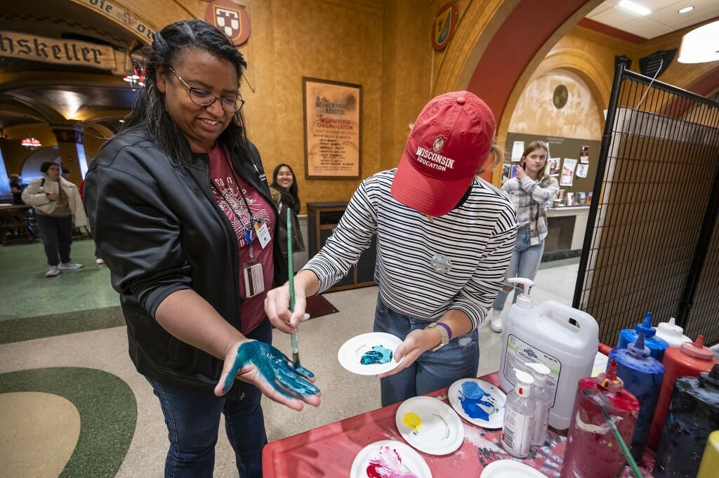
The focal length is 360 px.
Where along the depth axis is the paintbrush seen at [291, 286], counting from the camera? It's roughly 69.6 cm from the lens.
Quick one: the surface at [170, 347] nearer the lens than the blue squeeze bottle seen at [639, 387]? Nope.
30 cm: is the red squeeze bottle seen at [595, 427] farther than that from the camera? Yep.
